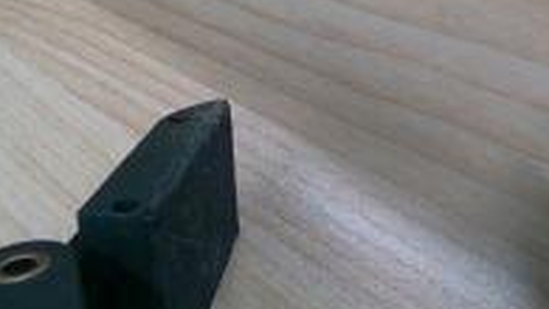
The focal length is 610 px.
what depth is the surface at (429, 141) at
Answer in a sentence.
=> The depth of the surface at (429, 141) is 111 mm.
Between the surface at (251, 133) and the surface at (482, 9), how far is it? Answer in a sentence.
=> From the surface at (482, 9) to the surface at (251, 133) it is 55 mm.
From the camera's point of view, is the surface at (251, 133) more than 70 mm away?
=> Yes
Q: distance between the surface at (429, 259) and the surface at (297, 273)? Answer in a sentence.
=> The vector from the surface at (429, 259) to the surface at (297, 273) has a length of 22 mm.
Can you tell me which is farther away, the surface at (482, 9) or the surface at (541, 234)? Answer in a sentence.
=> Measured from the camera, the farther of the surface at (482, 9) and the surface at (541, 234) is the surface at (482, 9).
How far off is the surface at (297, 273) from whoever took this picture? Answer in a sentence.
=> In this image, the depth of the surface at (297, 273) is roughly 103 mm.
what depth is the surface at (429, 21) at
Answer in a sentence.
=> In camera coordinates, the surface at (429, 21) has a depth of 123 mm.
Checking: how far is the surface at (429, 259) from my camera right now? Answer in a sentence.
=> The camera is separated from the surface at (429, 259) by 101 mm.
